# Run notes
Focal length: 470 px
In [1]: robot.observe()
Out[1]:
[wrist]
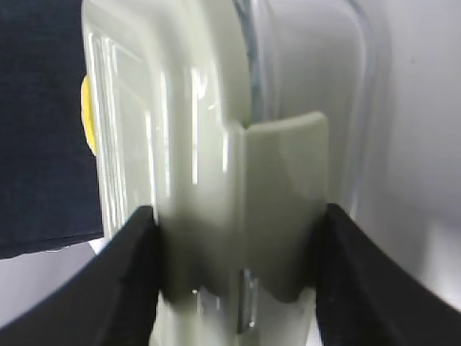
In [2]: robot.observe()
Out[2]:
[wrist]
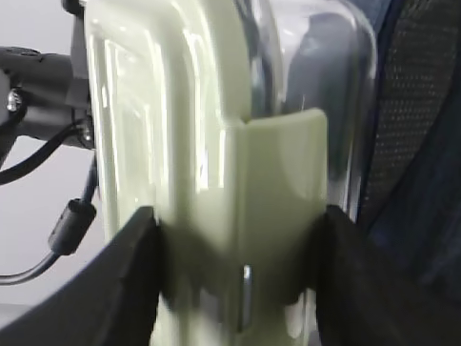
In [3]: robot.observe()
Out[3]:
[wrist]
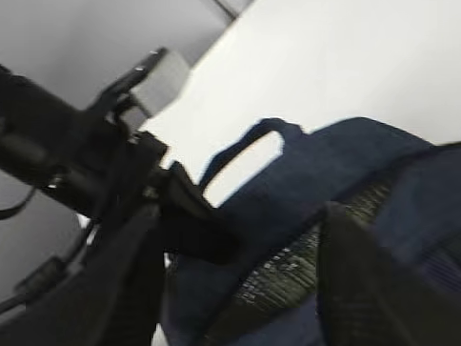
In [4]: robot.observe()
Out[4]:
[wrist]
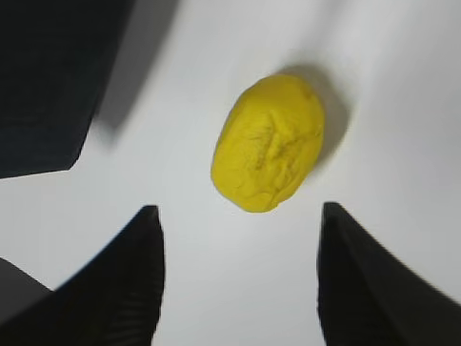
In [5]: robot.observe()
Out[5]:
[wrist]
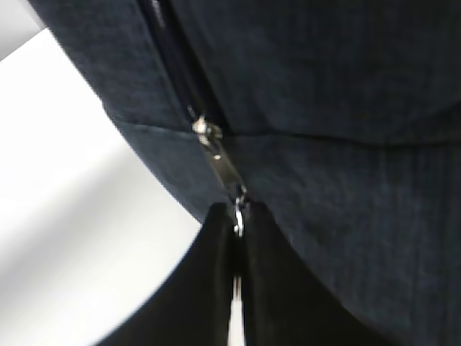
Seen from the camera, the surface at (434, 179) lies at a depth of 87mm.
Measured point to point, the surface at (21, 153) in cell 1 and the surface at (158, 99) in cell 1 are 298mm apart.
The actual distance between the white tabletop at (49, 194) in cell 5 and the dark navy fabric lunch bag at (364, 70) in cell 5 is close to 289mm.
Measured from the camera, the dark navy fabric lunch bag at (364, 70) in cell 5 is 70mm away.
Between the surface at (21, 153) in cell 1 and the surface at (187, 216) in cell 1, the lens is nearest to the surface at (187, 216) in cell 1.
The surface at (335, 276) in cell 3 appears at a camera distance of 100mm.
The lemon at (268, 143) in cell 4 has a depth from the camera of 195mm.
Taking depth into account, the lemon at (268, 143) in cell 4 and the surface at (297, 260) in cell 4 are 93mm apart.
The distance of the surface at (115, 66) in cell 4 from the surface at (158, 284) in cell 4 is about 183mm.
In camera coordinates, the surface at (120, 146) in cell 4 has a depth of 288mm.
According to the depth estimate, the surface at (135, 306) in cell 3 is 95mm from the camera.
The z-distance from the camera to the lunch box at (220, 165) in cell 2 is 91mm.
